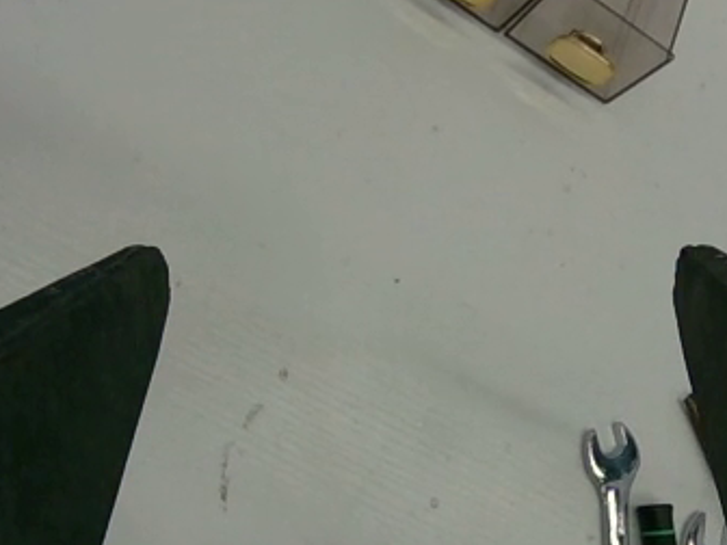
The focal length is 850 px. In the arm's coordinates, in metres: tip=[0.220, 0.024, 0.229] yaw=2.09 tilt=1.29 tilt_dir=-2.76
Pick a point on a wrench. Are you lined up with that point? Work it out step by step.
Wrench: pixel (613, 526)
Spot straight below the gripper: (202, 403)
Gap right in the image ≈ 0.204 m
Gap up in the image ≈ -0.052 m
Image right, in the arm's axes = (cos(yaw), sin(yaw)) = (cos(2.09), sin(2.09)) = (-0.496, 0.868)
Image up, in the arm's axes = (-sin(yaw), cos(yaw)) = (-0.868, -0.496)
Move = gap right × image right + gap up × image up = 0.204 × (-0.496, 0.868) + (-0.052) × (-0.868, -0.496) = (-0.056, 0.203) m
Goal = tip + move = (0.220, 0.024) + (-0.056, 0.203) = (0.164, 0.227) m
Length of the move = √((-0.056)² + 0.203²) = 0.211 m
Lined up (within 0.02 m)? 0.211 ≥ 0.02, so no
